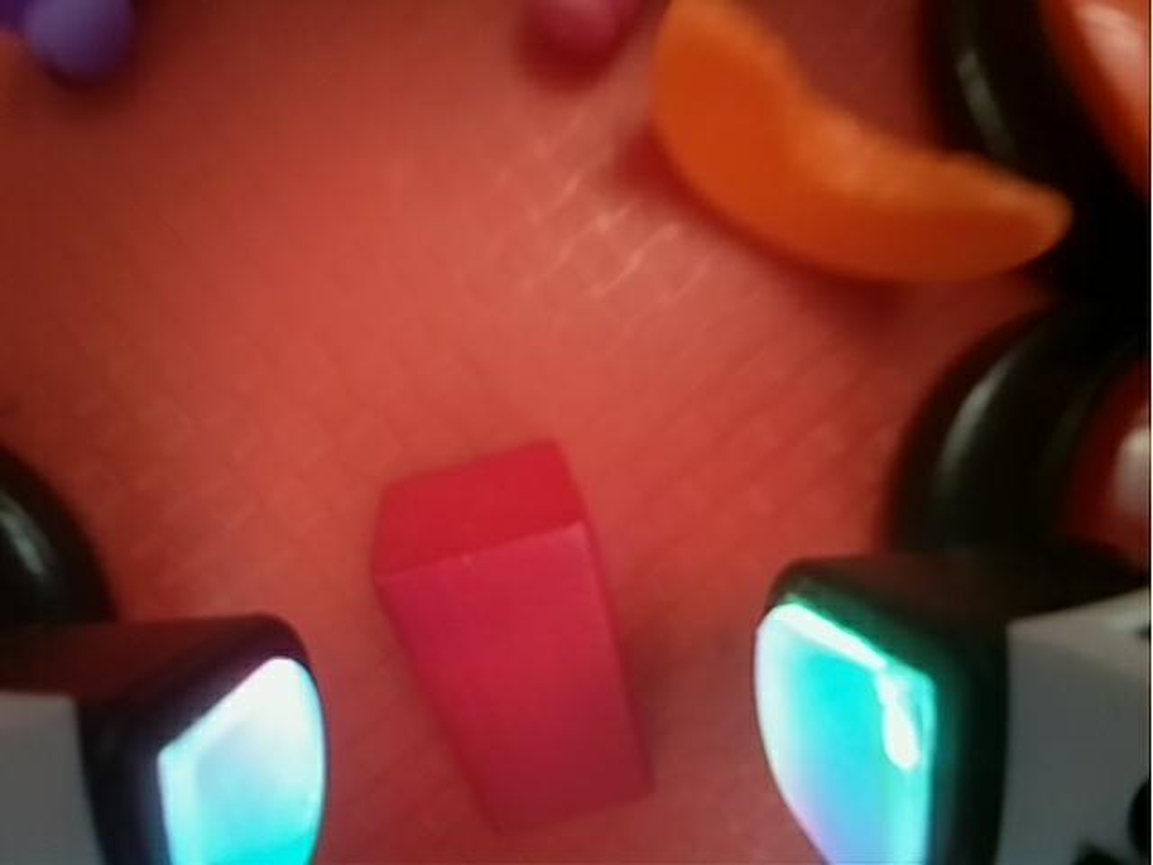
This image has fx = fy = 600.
The true length of the wedge, not its pixel size, is 0.061 m.
Measured across, the wedge comes to 0.028 m.
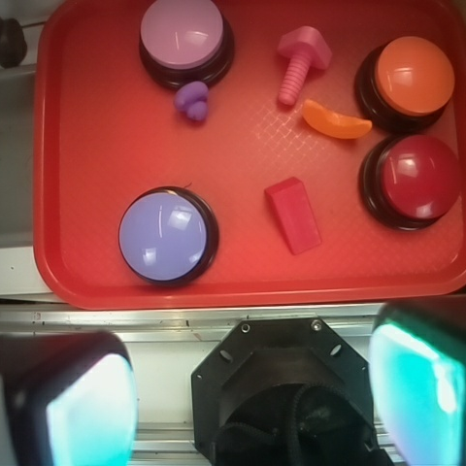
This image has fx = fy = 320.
The true length of the red wedge, not its pixel size, is 0.065 m.
Measured across, the orange button at (x=406, y=82) comes to 0.068 m.
